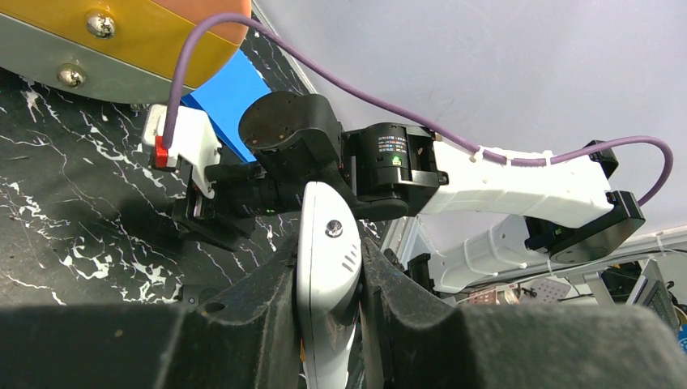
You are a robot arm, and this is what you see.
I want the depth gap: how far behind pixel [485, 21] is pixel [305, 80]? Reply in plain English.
Roughly 5.3 inches.
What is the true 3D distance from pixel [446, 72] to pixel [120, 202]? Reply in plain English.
Estimated: 23.8 inches.
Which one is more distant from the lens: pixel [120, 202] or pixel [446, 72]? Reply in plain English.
Pixel [446, 72] is the more distant one.
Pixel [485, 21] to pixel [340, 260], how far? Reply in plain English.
Best guess: 26.3 inches.
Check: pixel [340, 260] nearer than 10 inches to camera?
Yes
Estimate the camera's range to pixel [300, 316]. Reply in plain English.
Its depth is about 4.0 inches.
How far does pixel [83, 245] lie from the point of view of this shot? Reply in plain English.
Roughly 13.4 inches.
